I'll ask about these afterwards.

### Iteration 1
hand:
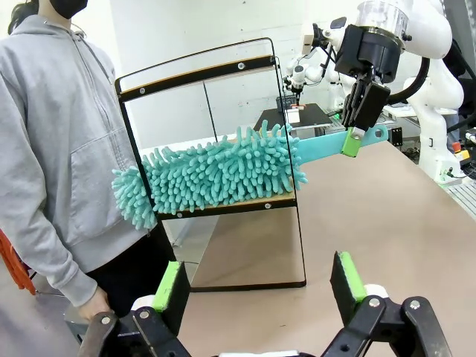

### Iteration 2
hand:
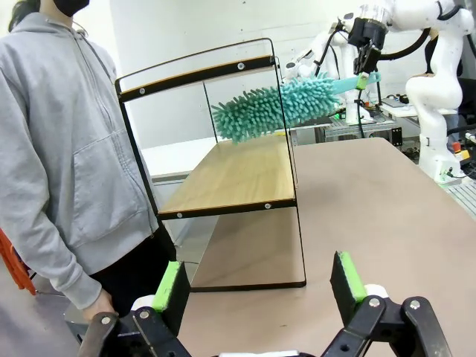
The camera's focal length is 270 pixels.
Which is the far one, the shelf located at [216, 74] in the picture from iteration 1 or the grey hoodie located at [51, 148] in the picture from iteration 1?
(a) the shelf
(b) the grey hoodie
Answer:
b
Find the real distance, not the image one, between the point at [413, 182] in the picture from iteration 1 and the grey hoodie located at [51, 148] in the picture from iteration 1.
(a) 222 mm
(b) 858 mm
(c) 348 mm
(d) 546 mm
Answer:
b
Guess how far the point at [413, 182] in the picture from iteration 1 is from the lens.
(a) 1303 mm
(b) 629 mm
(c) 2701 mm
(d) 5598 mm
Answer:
b
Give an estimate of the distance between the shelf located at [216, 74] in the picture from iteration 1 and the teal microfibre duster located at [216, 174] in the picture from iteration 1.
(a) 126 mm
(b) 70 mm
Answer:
a
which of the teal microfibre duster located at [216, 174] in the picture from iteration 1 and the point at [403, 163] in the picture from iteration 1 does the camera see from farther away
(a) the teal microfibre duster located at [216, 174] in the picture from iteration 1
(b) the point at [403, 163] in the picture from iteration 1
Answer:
b
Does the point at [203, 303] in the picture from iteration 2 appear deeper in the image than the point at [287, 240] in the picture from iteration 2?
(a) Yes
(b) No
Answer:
b
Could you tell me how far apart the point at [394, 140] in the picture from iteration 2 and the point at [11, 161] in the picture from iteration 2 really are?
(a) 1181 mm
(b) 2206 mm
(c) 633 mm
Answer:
b
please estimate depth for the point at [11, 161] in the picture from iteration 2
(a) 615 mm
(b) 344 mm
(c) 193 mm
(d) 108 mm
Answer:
b
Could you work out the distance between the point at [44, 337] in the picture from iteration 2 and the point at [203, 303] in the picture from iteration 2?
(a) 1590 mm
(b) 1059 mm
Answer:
a
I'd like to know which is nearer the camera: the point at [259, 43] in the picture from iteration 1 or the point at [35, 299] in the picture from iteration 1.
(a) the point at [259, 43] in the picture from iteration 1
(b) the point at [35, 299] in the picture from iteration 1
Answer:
a
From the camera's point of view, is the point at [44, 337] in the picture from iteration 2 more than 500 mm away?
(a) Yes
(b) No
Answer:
a
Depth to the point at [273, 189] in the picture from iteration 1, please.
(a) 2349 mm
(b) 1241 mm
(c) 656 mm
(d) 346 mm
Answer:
d
